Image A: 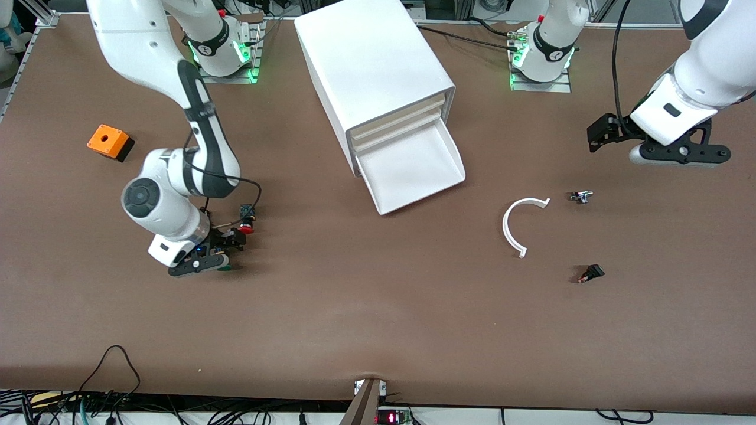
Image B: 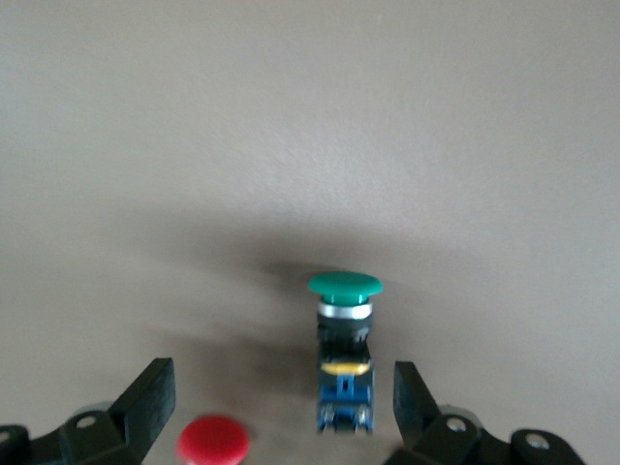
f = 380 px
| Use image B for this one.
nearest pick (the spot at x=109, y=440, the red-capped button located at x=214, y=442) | spot at x=109, y=440 |
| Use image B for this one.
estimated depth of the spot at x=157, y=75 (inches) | 8.3 |
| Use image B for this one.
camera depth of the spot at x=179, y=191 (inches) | 8.5 |
